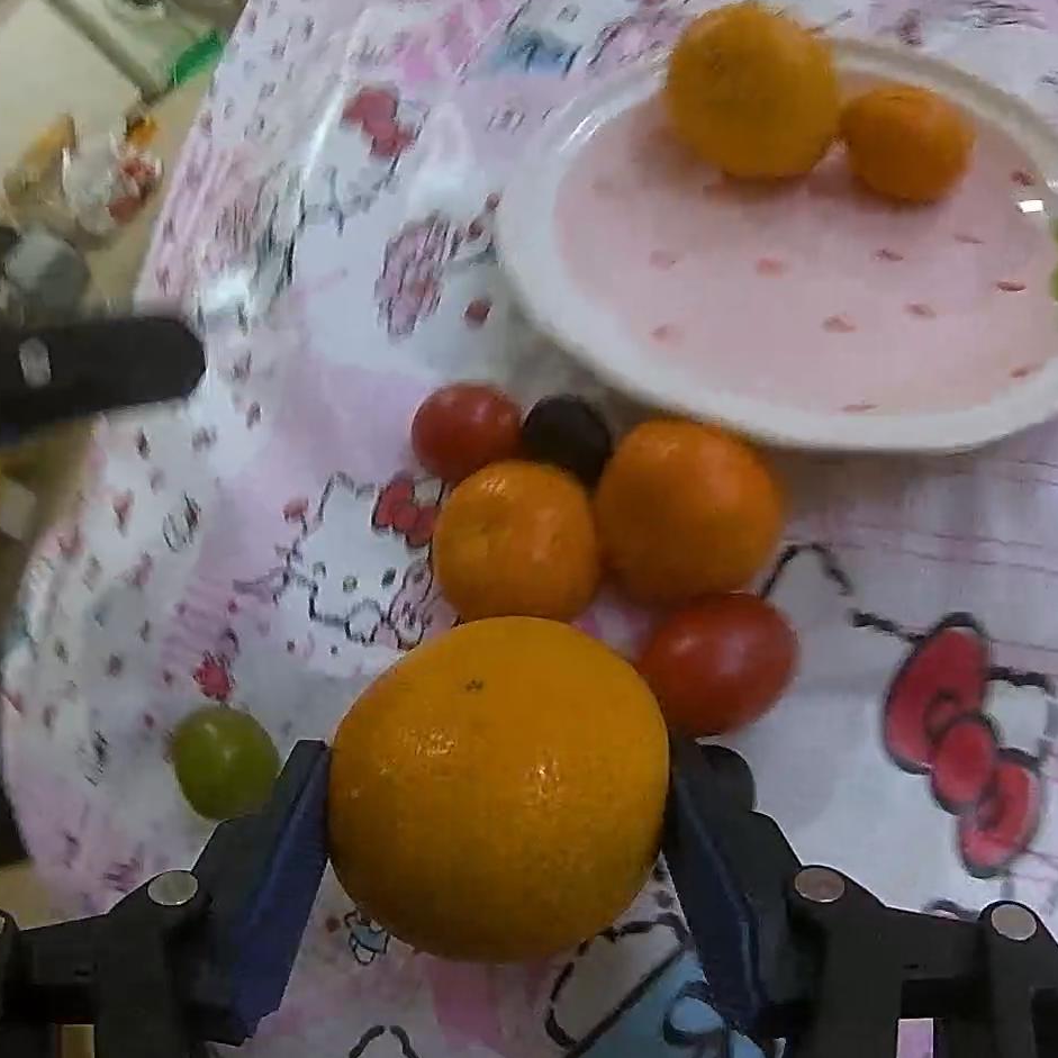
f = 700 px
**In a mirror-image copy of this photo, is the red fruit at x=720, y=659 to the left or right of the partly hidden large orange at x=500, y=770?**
left

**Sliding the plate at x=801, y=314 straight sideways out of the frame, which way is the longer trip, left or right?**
left

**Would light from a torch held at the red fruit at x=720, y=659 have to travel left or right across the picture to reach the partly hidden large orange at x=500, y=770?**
left

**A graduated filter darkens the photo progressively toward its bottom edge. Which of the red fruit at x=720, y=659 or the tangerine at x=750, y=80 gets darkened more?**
the red fruit

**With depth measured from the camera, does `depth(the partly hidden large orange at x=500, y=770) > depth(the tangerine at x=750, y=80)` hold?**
no

